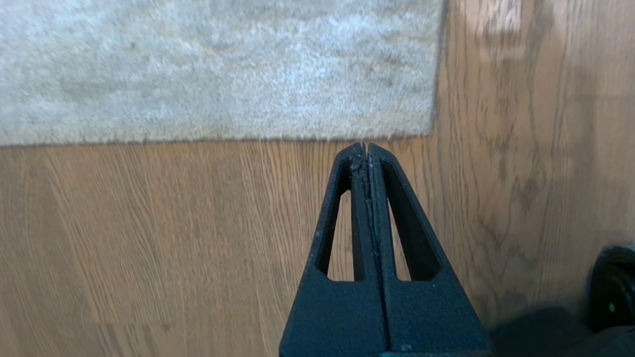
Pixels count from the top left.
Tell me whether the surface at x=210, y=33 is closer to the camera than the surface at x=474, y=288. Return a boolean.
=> True
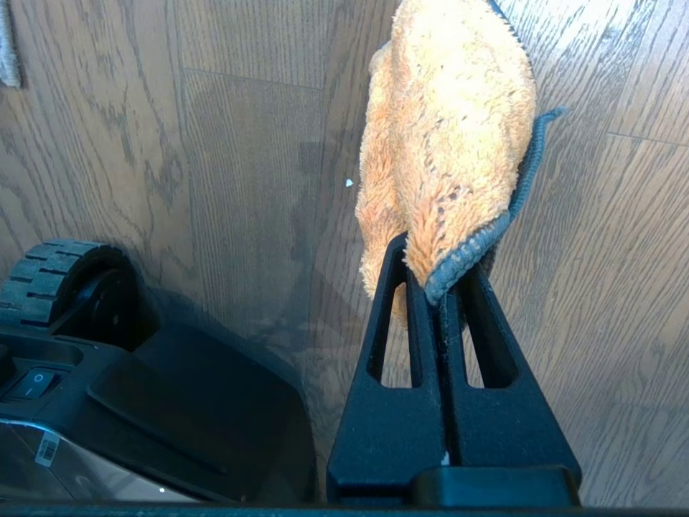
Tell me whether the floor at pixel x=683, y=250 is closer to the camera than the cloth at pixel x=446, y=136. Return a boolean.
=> False
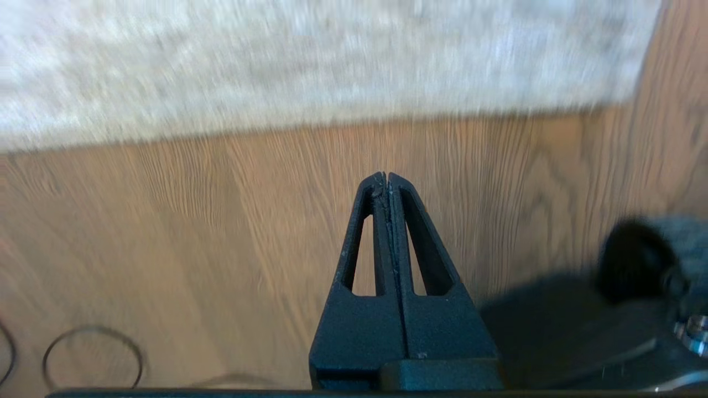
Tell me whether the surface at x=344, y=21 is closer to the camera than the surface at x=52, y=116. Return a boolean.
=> True
